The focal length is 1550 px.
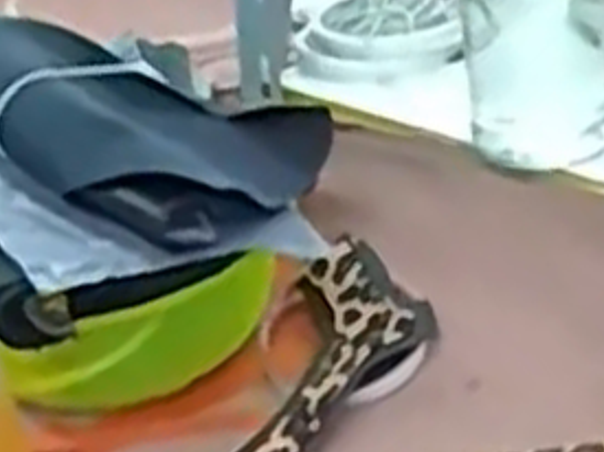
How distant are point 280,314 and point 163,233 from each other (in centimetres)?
13.3

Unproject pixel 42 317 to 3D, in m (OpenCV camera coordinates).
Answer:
(-0.103, 0.036, 0.616)

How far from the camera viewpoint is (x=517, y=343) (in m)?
0.682

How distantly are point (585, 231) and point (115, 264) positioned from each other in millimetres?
204

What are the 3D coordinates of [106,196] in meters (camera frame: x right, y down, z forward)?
(-0.082, -0.012, 0.645)

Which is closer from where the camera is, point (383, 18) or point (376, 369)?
point (376, 369)

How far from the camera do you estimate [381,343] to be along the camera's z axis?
69.0cm

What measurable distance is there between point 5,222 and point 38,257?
0.049 metres

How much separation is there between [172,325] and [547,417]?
0.569 feet

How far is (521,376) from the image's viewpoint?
67.3 cm

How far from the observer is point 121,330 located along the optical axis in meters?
0.692

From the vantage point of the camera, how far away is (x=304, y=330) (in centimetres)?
75.0

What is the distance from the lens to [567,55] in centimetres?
68.0

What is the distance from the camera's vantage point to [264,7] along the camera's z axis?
791mm

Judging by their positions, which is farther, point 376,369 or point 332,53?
point 332,53

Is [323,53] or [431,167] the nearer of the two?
[431,167]

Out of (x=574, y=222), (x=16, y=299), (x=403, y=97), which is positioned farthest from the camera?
(x=403, y=97)

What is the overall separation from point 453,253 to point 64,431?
19.6 cm

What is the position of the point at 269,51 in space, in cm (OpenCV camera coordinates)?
(-1.7, -9.2, 81.1)

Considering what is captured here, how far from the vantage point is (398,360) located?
69.1cm

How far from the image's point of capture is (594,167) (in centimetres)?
67.6

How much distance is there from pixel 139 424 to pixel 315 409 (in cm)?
8.6

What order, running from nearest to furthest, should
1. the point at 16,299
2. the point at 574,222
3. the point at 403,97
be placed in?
the point at 16,299 → the point at 574,222 → the point at 403,97
